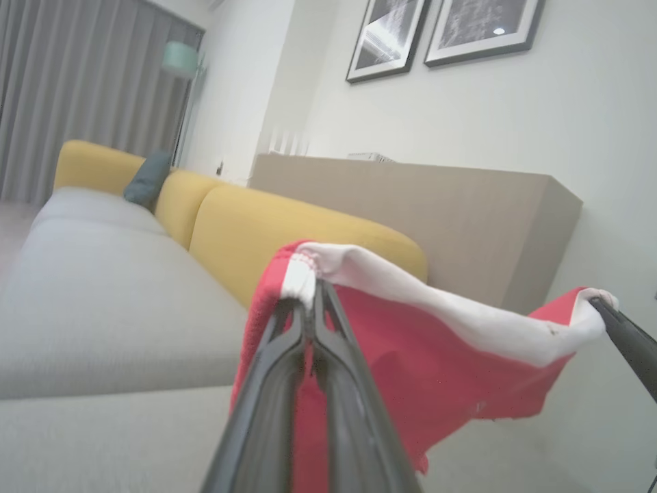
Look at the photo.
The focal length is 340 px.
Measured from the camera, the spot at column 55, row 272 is 73.5 centimetres away.
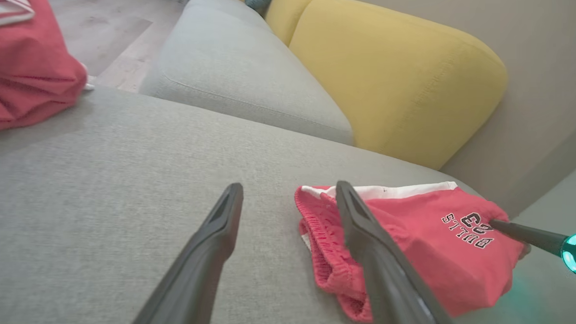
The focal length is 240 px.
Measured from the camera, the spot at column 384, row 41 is 74.1 centimetres away.
